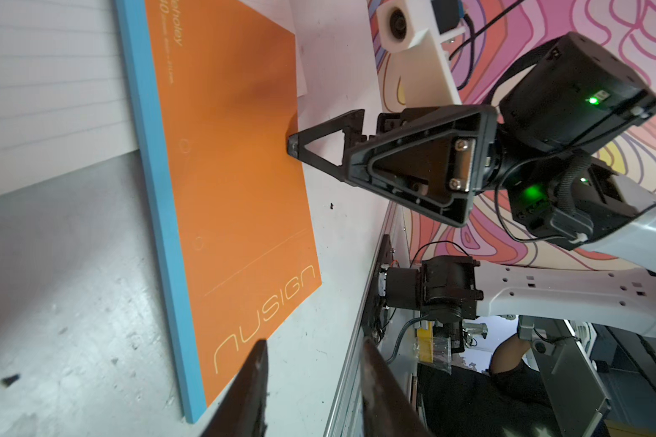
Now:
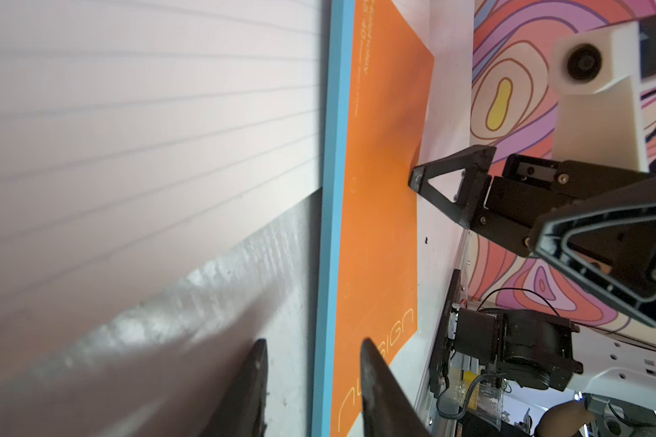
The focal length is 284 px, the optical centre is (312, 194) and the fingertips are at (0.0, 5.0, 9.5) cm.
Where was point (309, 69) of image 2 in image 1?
[99, 40]
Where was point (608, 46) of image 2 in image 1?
[405, 7]
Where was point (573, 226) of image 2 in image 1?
[375, 154]
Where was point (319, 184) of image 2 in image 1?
[136, 146]
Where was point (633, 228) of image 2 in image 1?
[428, 150]
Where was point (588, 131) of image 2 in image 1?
[418, 83]
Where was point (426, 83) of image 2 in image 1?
[290, 58]
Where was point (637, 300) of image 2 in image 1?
[440, 207]
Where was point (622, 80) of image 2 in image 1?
[425, 34]
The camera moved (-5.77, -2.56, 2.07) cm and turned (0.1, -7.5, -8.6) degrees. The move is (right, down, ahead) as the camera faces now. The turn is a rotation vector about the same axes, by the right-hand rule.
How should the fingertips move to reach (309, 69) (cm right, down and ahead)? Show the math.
In image 1: (99, 40)
Lens distortion: small
Corrected for the turn = (99, 40) rotated by (-0.1, 7.5, 8.6) degrees = (175, 27)
Shift in x = 175 − 309 = -134 px
Pixels from centre = 175 − 312 = -137 px
Depth = (focal length × move right − pixels from centre × move ahead) / shift = (284 × (-5.77) − (-137) × 2.07) / (-134) = (-1638.68 − (-283.59)) / (-134) = -1355.09 / (-134) = 10.1 cm
Right of the camera ≈ -0.1 cm
Down from the camera ≈ -4.2 cm
Offset = (right, down, depth) − fingertips = (-0.1, -4.2, 10.1) − (0.0, 5.0, 9.5) = (-0.1, -9.2, 0.6) cm
Between the fingers? no
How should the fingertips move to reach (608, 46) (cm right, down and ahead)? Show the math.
In image 1: (405, 7)
Lens distortion: small
Corrected for the turn = (405, 7) rotated by (-0.1, 7.5, 8.6) degrees = (477, 16)
Shift in x = 477 − 608 = -131 px
Pixels from centre = 477 − 312 = 165 px
Depth = (focal length × move right − pixels from centre × move ahead) / shift = (284 × (-5.77) − 165 × 2.07) / (-131) = (-1638.68 − 341.55) / (-131) = -1980.23 / (-131) = 15.1 cm
Right of the camera ≈ 15.8 cm
Down from the camera ≈ -7.4 cm
Offset = (right, down, depth) − fingertips = (15.8, -7.4, 15.1) − (0.0, 5.0, 9.5) = (15.8, -12.4, 5.6) cm
Between the fingers? no
